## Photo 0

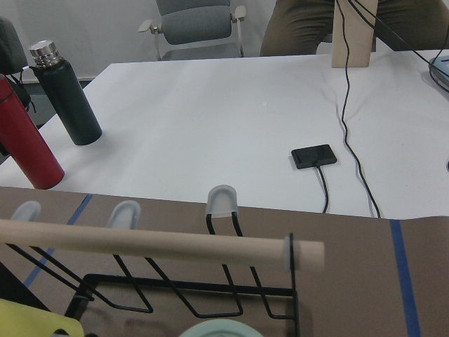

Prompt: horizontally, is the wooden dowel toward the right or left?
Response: left

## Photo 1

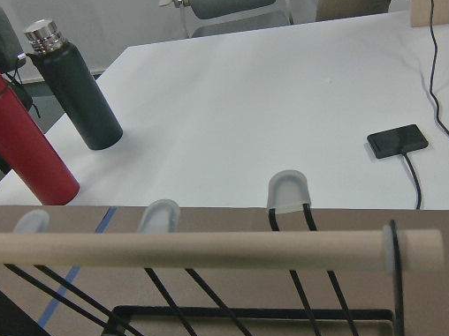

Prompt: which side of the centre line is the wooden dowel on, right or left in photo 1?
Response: right

